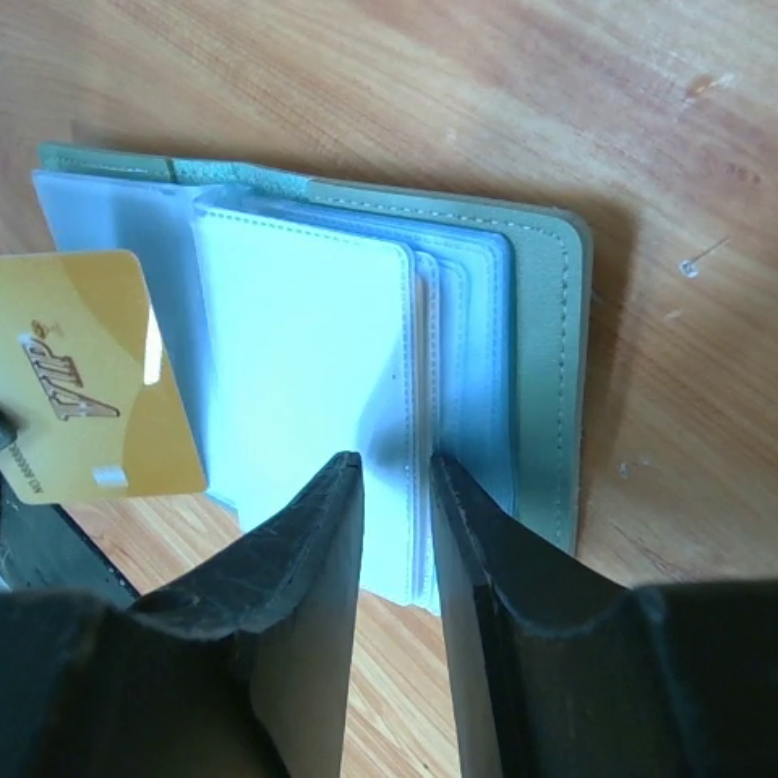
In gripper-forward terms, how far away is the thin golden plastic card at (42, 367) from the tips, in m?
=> 0.03 meters
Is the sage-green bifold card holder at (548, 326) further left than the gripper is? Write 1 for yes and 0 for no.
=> 0
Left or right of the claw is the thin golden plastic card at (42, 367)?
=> left
